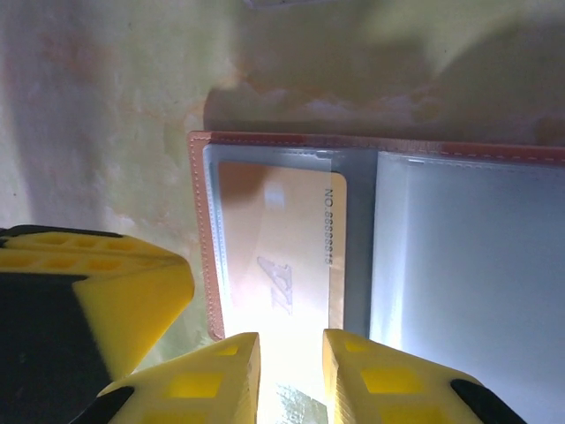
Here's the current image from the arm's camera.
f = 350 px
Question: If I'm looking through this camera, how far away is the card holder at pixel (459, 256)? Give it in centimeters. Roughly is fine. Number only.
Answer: 9

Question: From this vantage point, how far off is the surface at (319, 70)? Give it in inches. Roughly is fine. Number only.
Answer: 4

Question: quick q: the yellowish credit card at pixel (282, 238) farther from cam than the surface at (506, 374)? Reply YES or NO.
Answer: YES

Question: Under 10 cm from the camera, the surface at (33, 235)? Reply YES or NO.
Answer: NO

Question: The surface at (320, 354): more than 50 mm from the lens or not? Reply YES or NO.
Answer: YES

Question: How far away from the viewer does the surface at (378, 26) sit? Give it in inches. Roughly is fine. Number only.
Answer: 4

